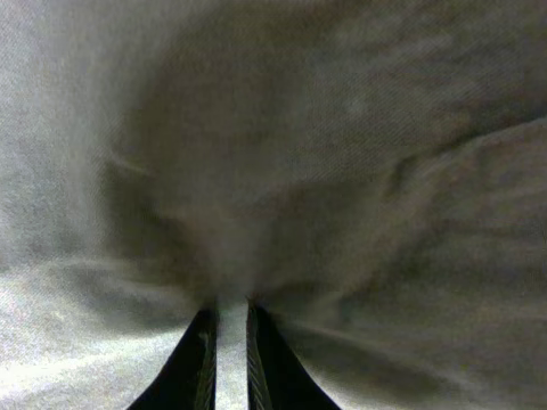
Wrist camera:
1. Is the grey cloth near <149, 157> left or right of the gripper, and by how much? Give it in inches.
Left by 0.7 in
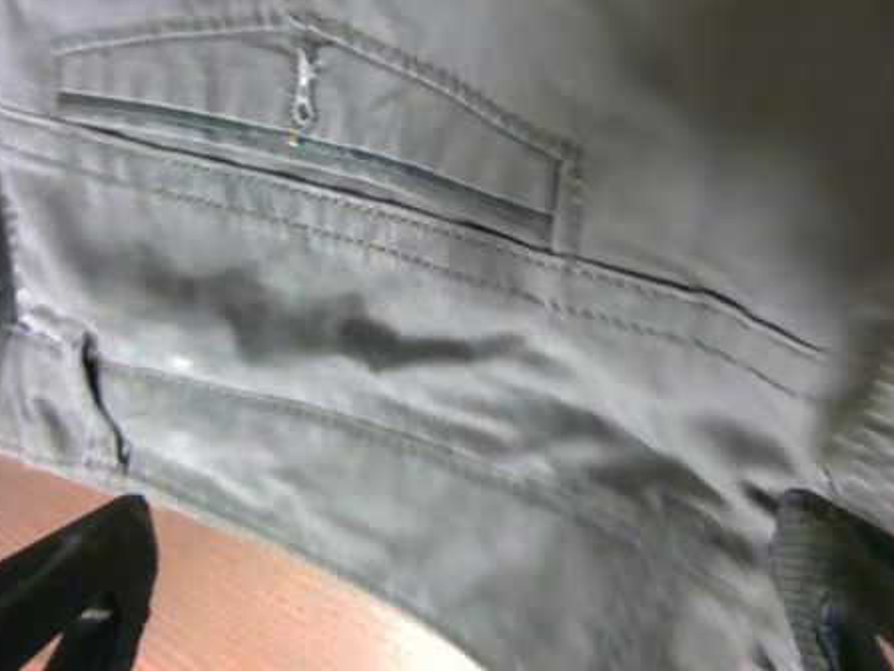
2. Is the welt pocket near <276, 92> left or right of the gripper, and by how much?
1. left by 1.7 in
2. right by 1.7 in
1
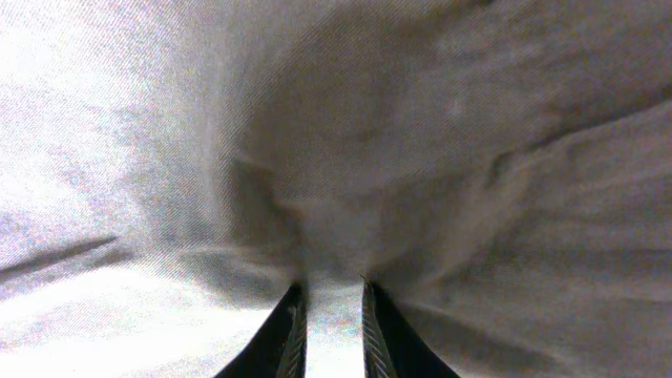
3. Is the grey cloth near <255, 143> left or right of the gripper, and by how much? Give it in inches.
Left by 0.7 in
